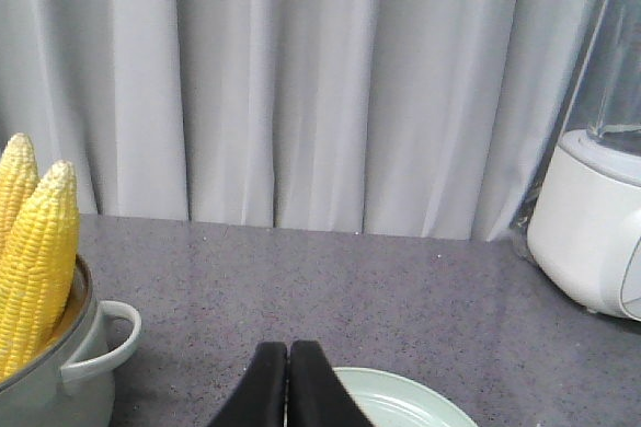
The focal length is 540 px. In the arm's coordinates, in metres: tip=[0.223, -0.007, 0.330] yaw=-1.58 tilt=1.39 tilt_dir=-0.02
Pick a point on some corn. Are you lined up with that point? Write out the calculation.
Corn: pixel (29, 289)
Where the gripper would land, going straight down: below the image
Gap right in the image ≈ -0.166 m
Gap up in the image ≈ 0.200 m
Image right, in the arm's axes = (cos(yaw), sin(yaw)) = (cos(-1.58), sin(-1.58)) = (-0.009, -1.000)
Image up, in the arm's axes = (-sin(yaw), cos(yaw)) = (1.000, -0.009)
Move = gap right × image right + gap up × image up = -0.166 × (-0.009, -1.000) + 0.200 × (1.000, -0.009) = (0.201, 0.164) m
New position = tip + move = (0.223, -0.007) + (0.201, 0.164) = (0.424, 0.157) m
Length of the move = √(0.201² + 0.164²) = 0.259 m
Lined up (within 0.02 m)? 0.259 ≥ 0.02, so no
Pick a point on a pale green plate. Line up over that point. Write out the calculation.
Pale green plate: pixel (418, 420)
Where the gripper would land, going straight down: below the image
Gap right in the image ≈ 0.113 m
Gap up in the image ≈ 0.223 m
Image right, in the arm's axes = (cos(yaw), sin(yaw)) = (cos(-1.58), sin(-1.58)) = (-0.009, -1.000)
Image up, in the arm's axes = (-sin(yaw), cos(yaw)) = (1.000, -0.009)
Move = gap right × image right + gap up × image up = 0.113 × (-0.009, -1.000) + 0.223 × (1.000, -0.009) = (0.222, -0.115) m
New position = tip + move = (0.223, -0.007) + (0.222, -0.115) = (0.445, -0.122) m
Length of the move = √(0.222² + (-0.115)²) = 0.250 m
Lined up before moving (within 0.02 m)? 0.250 ≥ 0.02, so no
